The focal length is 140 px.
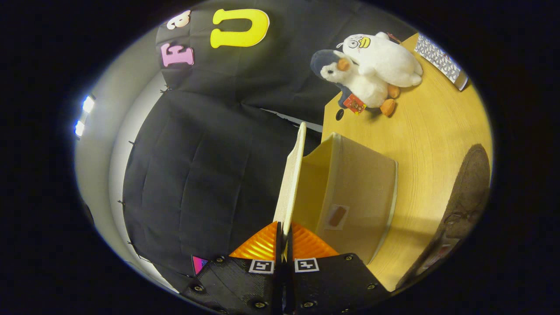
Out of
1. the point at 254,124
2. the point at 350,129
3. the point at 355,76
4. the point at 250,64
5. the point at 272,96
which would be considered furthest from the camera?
the point at 254,124

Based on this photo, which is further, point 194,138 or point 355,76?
point 194,138

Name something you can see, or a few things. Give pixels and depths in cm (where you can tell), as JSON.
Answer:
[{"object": "storage box", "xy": [349, 188], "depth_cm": 17.7}, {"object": "wooden table", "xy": [438, 131]}, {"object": "penguin plush", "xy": [354, 82], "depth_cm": 25.1}, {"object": "patterned flat box", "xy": [441, 59]}, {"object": "white plush", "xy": [385, 59]}]

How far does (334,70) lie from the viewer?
232 mm

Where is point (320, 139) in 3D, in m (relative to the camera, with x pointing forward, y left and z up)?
(1.024, -0.260, 0.197)

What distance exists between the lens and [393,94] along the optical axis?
0.235 metres

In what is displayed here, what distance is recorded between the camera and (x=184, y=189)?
770 mm

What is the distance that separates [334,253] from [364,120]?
43.5 cm

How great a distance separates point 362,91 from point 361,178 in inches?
9.32

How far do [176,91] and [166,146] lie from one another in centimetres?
60.8

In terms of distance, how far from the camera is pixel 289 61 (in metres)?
0.517

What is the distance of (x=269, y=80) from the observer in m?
0.682

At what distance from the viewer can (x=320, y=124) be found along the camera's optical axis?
103.9cm

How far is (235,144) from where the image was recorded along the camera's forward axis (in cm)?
89.4

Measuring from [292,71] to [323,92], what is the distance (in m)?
0.208

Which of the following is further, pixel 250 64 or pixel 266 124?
pixel 266 124

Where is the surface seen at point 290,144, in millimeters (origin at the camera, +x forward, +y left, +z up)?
(963, -41, 143)

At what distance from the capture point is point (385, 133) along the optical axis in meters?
0.289
